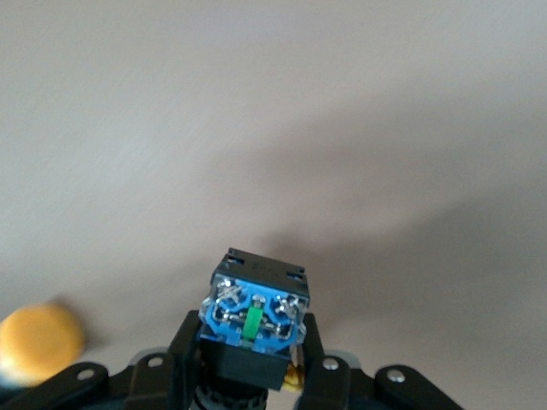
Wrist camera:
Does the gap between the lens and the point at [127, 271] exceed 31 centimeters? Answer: no
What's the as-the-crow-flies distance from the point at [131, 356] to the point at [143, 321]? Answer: I get 2.3 centimeters.
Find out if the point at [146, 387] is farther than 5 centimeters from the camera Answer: yes
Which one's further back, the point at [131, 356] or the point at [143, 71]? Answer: The point at [131, 356] is the more distant one.
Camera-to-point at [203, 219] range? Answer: Somewhere near 19.2 centimeters.
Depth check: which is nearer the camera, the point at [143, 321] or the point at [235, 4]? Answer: The point at [235, 4] sits closer.
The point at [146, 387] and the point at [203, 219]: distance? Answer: Straight line: 9.7 centimeters.
